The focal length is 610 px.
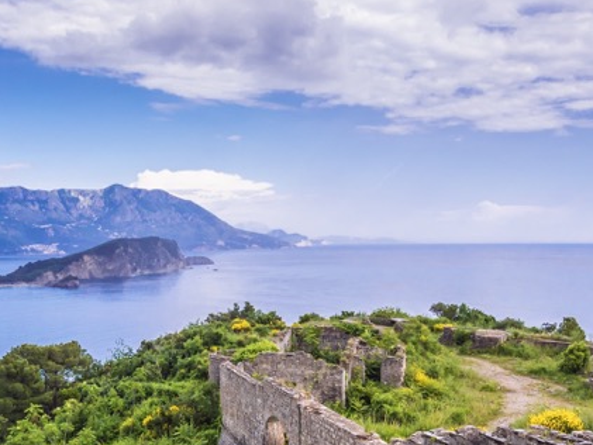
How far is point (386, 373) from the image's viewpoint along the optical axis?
20.5 meters

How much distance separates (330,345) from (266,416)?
37.7ft

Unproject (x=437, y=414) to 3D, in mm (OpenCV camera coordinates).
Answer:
(3712, 5197, 15198)

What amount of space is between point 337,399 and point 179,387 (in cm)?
753

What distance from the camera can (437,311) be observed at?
40.6 meters

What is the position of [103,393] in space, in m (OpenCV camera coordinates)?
(-8.70, 8.02, 26.70)

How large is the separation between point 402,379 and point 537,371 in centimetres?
719

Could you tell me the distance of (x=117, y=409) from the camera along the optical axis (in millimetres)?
23383

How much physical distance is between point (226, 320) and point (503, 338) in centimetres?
1449

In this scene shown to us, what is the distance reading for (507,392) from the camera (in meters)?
20.7

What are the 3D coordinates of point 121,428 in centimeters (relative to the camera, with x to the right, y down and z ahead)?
(-607, 738, 2034)

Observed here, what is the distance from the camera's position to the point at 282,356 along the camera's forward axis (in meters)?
17.6

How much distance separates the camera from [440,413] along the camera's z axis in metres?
15.6

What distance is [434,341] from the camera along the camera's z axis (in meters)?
27.5

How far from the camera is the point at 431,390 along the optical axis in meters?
19.6

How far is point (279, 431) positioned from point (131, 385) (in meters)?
13.4

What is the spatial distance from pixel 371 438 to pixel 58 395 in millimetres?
27134

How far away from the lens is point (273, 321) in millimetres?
30545
